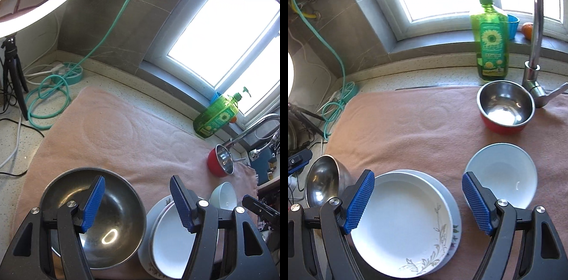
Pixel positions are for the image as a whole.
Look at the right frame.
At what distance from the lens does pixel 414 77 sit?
1.538 ft

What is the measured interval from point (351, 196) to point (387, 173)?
0.500 ft

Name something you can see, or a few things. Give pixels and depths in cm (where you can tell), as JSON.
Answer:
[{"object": "small white bowl", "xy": [501, 172], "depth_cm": 20.3}, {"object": "green dish soap bottle", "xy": [490, 39], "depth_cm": 25.2}, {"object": "faucet", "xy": [537, 32]}, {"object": "steel bowl", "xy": [326, 181], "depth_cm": 27.8}]

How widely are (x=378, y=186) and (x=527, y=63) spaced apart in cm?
39.5

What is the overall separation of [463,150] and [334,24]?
58.8 cm

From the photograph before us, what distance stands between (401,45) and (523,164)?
0.535 m

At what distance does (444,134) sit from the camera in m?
0.291

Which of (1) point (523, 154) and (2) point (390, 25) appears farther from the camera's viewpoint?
(2) point (390, 25)

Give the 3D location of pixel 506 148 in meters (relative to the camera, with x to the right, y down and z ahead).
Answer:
(0.116, 0.013, 0.192)

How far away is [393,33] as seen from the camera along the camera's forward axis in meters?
0.457

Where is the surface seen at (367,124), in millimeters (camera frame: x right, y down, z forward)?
(-164, -41, 373)

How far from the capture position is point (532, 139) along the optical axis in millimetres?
233

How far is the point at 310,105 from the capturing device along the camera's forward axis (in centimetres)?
48.3

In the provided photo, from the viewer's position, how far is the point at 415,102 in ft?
1.188

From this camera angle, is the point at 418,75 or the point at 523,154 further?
the point at 418,75

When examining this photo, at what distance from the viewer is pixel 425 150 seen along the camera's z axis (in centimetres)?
28.8

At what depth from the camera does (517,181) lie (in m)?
0.185
